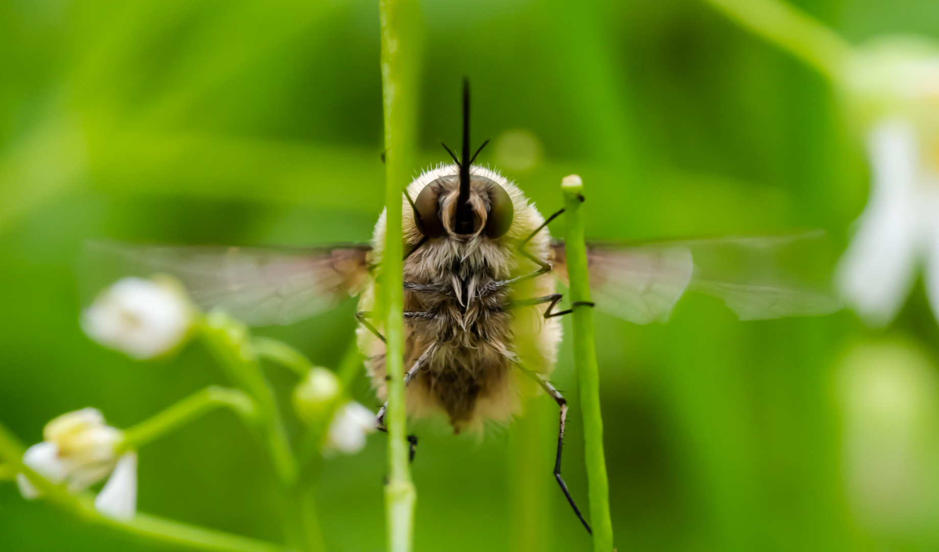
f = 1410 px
### distance from the bee fly seen at (483, 292) to the spot at (815, 5)? Use millimetres. A rough figure will do.
25

### depth from camera for the spot at (857, 441)
Use millimetres. A rough figure will do.
63

### I want to know how far the bee fly seen at (483, 292) is from the camera. Use millimetres. A rough figure will do.
47

### From where this photo was taken, how far away is the spot at (815, 5)? Use millimetres. A rough figure will do.
62

### Find the distance between the spot at (857, 441) and the spot at (815, 340). Use millimetres. A rough figure will do.
6

### depth from camera for the spot at (815, 340)
Use millimetres. A rough figure will do.
61

### Work out how far the spot at (413, 321) is from the camera's viewpoint. Use millimetres. A rough figure will do.
47

